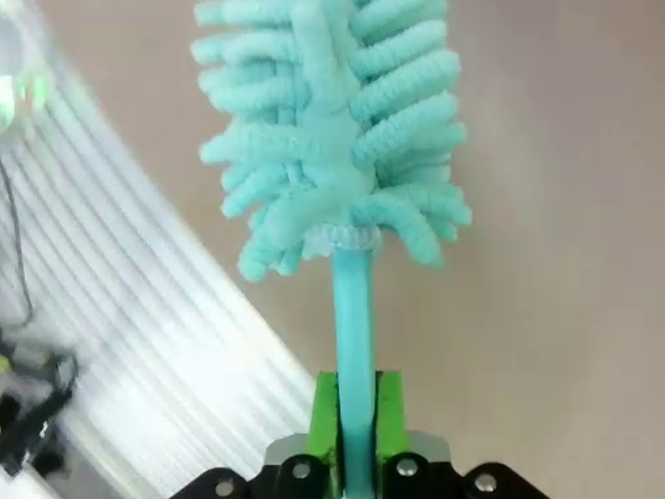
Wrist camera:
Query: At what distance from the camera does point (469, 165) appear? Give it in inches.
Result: approx. 11.2 inches
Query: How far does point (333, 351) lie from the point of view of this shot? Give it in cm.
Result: approx. 33.5 centimeters
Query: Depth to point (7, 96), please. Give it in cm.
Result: approx. 46.7 centimeters
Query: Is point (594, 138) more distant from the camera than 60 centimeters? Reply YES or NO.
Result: NO
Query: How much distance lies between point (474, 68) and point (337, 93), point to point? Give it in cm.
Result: approx. 20.4 centimeters
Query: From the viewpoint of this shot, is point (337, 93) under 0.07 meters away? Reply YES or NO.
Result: NO
